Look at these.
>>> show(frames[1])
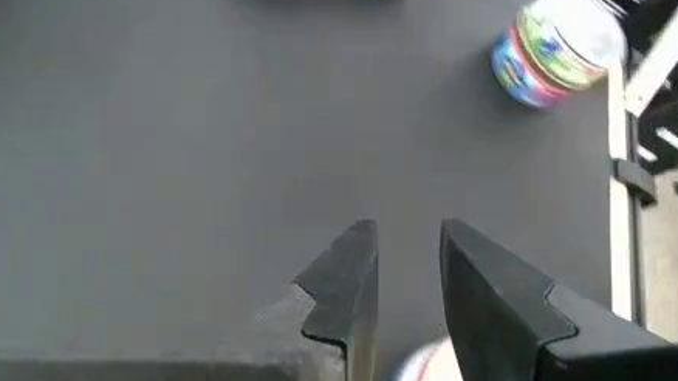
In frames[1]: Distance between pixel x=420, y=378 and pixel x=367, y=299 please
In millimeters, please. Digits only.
196

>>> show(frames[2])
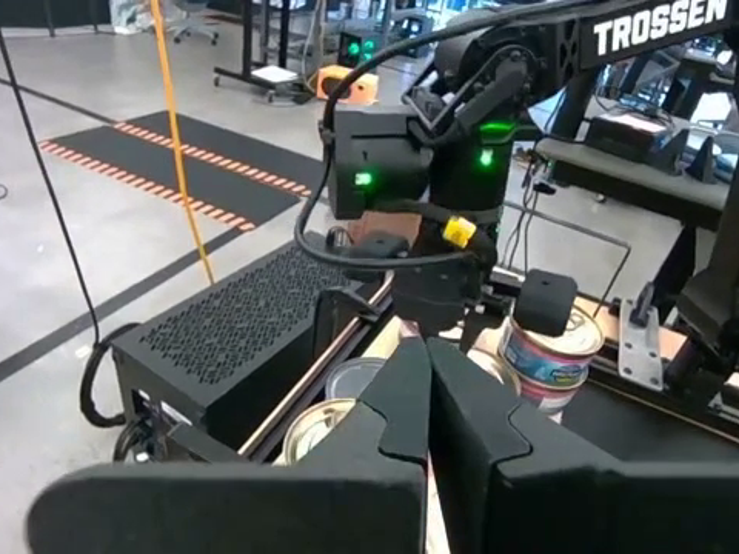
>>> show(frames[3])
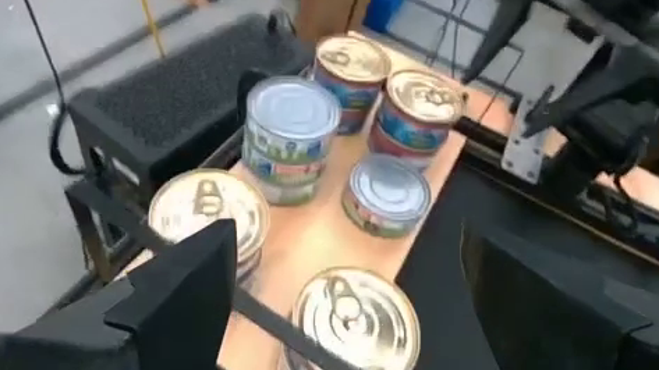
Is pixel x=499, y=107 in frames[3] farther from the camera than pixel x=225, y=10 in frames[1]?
Yep

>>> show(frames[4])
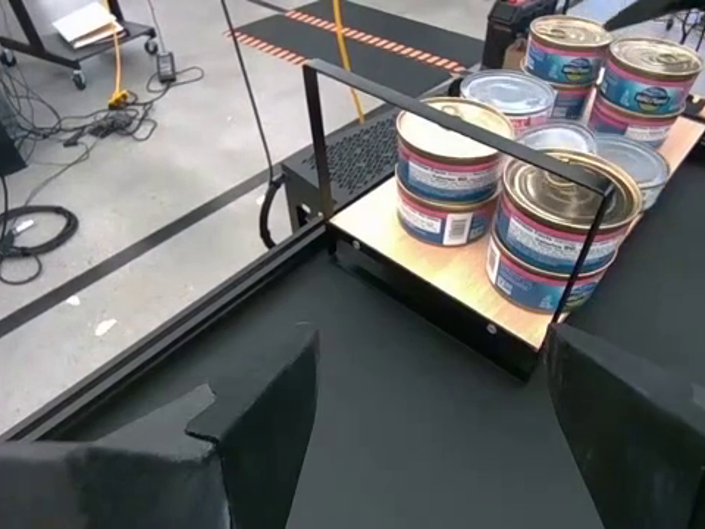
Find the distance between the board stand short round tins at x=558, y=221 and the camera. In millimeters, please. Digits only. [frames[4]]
266

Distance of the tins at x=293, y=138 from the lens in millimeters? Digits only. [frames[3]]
381

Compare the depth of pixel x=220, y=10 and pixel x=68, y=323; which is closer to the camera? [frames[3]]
pixel x=68, y=323

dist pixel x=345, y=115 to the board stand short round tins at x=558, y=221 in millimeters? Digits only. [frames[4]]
2123

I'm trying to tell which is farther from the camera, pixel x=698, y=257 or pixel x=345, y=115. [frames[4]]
pixel x=345, y=115

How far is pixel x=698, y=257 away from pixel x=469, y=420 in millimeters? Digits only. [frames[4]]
287

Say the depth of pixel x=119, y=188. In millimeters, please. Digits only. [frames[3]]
971

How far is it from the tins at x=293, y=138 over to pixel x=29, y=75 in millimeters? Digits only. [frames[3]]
1710

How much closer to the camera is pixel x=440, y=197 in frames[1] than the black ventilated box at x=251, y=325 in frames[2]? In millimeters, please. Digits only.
625

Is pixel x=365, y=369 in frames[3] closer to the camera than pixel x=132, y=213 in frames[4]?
Yep

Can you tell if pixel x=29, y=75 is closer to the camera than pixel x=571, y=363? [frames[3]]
Nope

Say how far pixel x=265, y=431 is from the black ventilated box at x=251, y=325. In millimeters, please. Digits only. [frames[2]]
567

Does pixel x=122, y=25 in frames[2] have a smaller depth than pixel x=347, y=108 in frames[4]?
Nope

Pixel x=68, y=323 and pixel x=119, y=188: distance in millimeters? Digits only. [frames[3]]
1008

